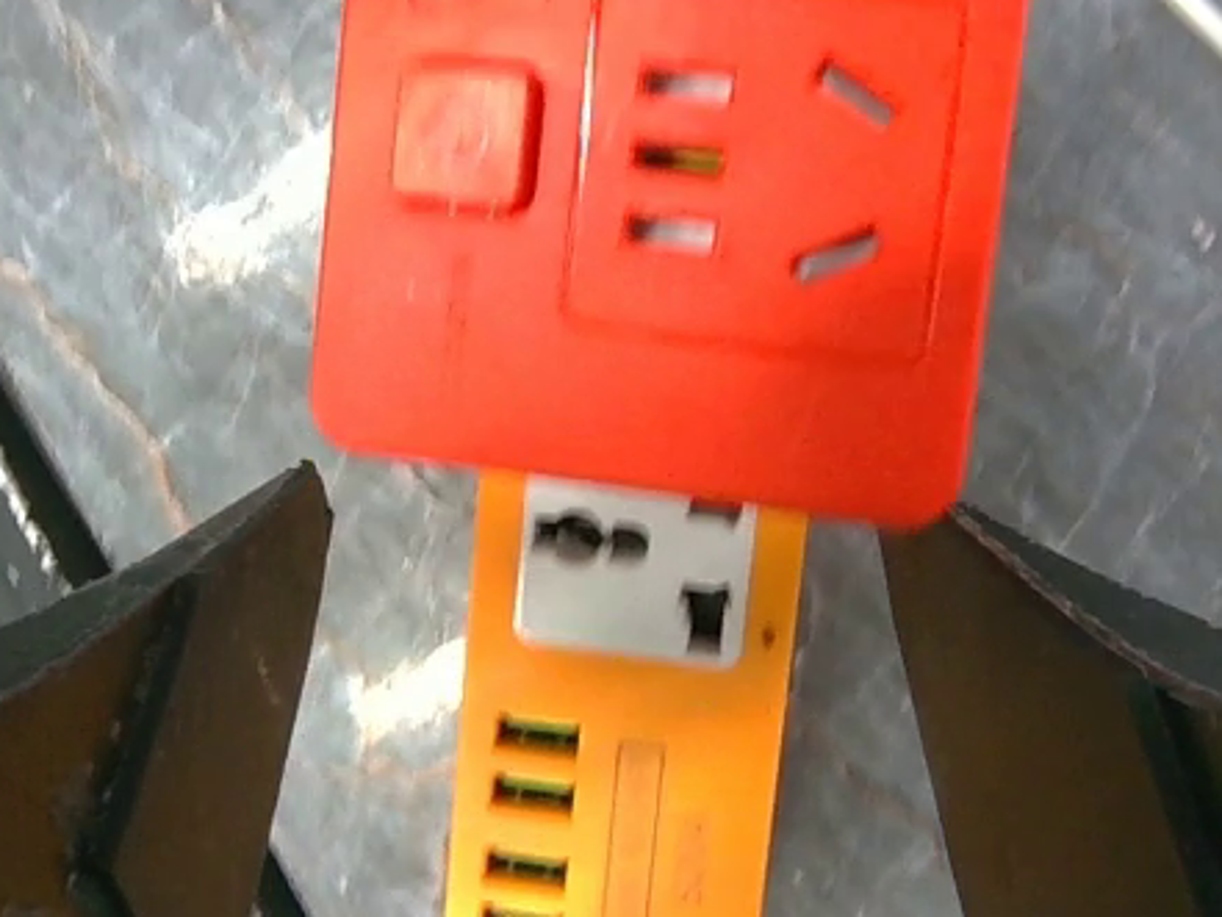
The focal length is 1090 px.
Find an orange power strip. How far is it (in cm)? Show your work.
Position in the image: (613, 777)
Endpoints: (461, 738), (778, 768)
Apparent span = √((778 - 461)² + (768 - 738)²) = 318 px
Physical span ≈ 4.8 cm
Distance = focal length · physical span / apparent span = 1090 · 4.8 / 318 = 16.5 cm
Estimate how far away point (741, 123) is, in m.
0.091
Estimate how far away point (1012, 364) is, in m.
0.179
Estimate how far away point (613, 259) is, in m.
0.094
